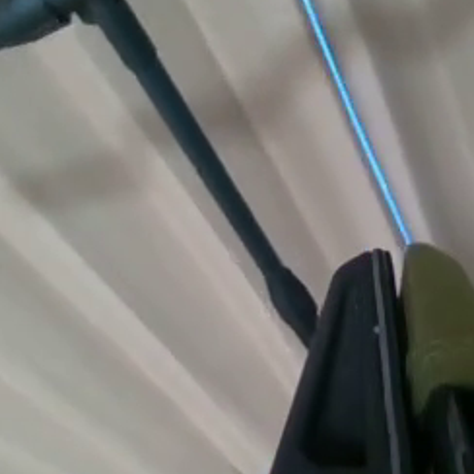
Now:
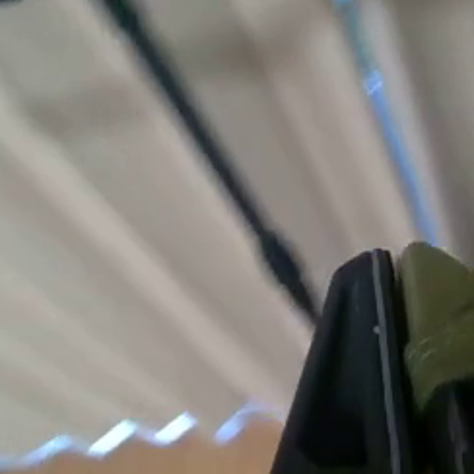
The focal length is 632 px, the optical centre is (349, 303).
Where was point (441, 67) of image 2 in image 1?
[426, 113]
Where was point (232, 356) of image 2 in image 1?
[231, 431]
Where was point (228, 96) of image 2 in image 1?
[219, 157]
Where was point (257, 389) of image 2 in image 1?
[258, 466]
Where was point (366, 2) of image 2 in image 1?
[349, 49]
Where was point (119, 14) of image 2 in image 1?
[128, 53]
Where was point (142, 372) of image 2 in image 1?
[138, 457]
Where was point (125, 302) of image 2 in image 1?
[119, 382]
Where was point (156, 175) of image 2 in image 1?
[149, 245]
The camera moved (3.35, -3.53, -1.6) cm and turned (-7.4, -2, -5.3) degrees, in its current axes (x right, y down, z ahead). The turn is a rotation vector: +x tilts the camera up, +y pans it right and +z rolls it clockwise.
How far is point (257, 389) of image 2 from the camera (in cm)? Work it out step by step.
In image 1: (258, 466)
Lens distortion: small
Corrected for the turn = (258, 466) rotated by (7.4, 2, 5.3) degrees = (272, 373)
Parallax in y = 373 - 389 = -16 px
Pixels from centre = 373 - 303 = 70 px
Depth = (focal length * move down - pixels from centre * move ahead) / parallax = (632 * (-3.53) - 70 * (-1.6)) / (-16) = (-2230.96 - (-112)) / (-16) = -2118.96 / (-16) = 132.4 cm
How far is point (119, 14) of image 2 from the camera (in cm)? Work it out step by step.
In image 1: (128, 53)
Lens distortion: small
Corrected for the turn = (128, 53) rotated by (7.4, 2, 5.3) degrees = (168, -63)
Parallax in y = -63 - 14 = -77 px
Pixels from centre = -63 - 303 = -366 px
Depth = (focal length * move down - pixels from centre * move ahead) / parallax = (632 * (-3.53) - (-366) * (-1.6)) / (-77) = (-2230.96 - 585.6) / (-77) = -2816.56 / (-77) = 36.6 cm
